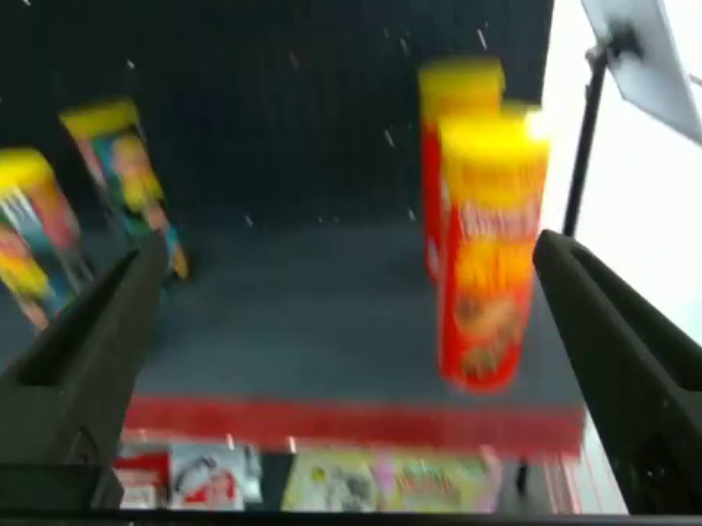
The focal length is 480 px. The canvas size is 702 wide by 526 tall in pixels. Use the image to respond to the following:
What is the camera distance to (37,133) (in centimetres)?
61.6

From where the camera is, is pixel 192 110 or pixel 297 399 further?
pixel 192 110

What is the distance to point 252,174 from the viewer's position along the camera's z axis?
62.4cm

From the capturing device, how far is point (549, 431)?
0.389m

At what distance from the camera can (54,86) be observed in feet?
1.897

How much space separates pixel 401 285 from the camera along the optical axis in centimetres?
52.3

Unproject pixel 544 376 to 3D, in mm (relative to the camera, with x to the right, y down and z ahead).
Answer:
(162, 96, 410)

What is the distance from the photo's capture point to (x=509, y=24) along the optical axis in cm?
50.9

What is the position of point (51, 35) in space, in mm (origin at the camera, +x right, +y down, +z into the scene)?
(-364, -278, 542)

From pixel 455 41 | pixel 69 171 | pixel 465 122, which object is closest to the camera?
pixel 465 122

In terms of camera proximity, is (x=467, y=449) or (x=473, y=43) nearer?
(x=467, y=449)

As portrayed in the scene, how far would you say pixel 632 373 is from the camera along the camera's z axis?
0.090 metres

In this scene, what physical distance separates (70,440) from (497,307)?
312 millimetres

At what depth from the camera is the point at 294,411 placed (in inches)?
15.65

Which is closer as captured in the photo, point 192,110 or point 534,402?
point 534,402

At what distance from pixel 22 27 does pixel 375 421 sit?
61.1cm

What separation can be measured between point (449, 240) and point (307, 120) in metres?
0.322

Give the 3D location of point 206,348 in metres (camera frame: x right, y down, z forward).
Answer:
(-0.144, 0.086, 0.460)

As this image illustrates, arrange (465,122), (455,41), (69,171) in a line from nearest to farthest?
(465,122)
(455,41)
(69,171)

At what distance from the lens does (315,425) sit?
0.398m

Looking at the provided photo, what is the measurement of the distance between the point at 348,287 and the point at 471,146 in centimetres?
26.7

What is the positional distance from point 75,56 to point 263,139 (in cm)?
25.4

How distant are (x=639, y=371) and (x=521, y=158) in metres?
0.214
